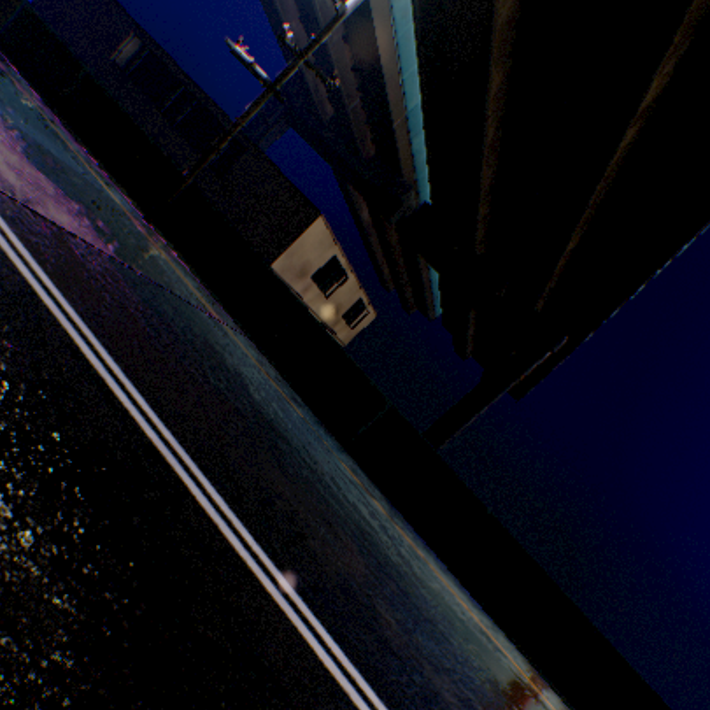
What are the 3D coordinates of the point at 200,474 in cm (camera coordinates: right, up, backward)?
(-121, -94, -418)

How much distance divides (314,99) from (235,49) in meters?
38.5

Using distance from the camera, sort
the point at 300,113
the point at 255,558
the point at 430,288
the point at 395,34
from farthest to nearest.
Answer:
the point at 430,288 → the point at 300,113 → the point at 395,34 → the point at 255,558

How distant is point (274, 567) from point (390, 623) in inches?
72.2

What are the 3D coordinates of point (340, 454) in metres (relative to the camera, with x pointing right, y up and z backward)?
(-0.31, -1.93, -10.46)

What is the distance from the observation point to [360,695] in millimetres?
3495

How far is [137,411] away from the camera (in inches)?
162

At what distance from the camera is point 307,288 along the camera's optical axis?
28.4 metres

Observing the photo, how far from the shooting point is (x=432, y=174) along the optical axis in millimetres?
47276

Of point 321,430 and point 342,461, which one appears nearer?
point 342,461

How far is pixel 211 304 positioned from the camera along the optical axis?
453 inches

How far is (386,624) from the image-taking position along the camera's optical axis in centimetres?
504

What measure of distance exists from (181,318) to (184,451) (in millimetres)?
4141

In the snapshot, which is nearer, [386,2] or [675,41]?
[675,41]

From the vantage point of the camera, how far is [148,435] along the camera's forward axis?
3928mm

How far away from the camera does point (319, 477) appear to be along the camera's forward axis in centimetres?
750

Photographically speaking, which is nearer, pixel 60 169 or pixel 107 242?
pixel 107 242

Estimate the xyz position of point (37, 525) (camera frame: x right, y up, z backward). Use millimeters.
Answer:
(-1384, -740, -2255)

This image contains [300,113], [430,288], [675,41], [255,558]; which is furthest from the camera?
[430,288]

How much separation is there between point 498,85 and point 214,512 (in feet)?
95.1

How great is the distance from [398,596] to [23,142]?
8243 millimetres

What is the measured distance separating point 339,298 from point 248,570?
29319mm

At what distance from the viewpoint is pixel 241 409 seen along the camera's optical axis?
681cm
